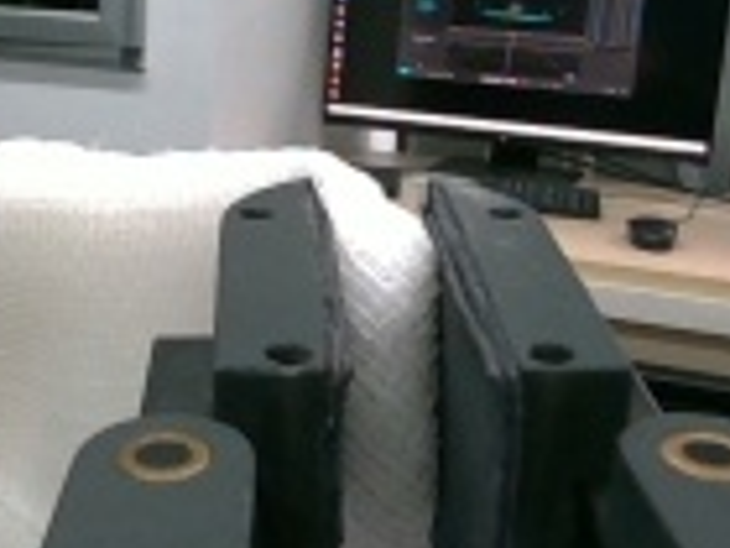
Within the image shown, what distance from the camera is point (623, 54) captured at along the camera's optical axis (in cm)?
170.2

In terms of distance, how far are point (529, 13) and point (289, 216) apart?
5.590ft

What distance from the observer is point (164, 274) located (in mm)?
118

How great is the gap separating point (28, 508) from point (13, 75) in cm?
149.8

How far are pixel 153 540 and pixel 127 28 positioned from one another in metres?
1.46

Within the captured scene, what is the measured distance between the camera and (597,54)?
5.628 feet

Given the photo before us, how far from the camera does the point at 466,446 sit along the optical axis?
3.47 inches

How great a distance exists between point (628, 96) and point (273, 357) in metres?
1.70

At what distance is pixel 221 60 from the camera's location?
146.0 centimetres

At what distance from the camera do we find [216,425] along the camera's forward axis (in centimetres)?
7.0

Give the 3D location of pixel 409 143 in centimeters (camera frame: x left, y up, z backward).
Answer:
(-7.2, 22.7, -195.8)

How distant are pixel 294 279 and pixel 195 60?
1408 millimetres

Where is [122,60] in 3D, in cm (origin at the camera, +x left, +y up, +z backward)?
(32.5, 28.5, -147.7)

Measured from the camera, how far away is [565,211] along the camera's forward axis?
1.60 m

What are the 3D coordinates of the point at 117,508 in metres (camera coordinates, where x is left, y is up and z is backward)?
(0.014, -0.013, -0.062)

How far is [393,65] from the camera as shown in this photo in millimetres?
1823

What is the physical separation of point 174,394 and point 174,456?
0.055 ft

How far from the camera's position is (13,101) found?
1536mm
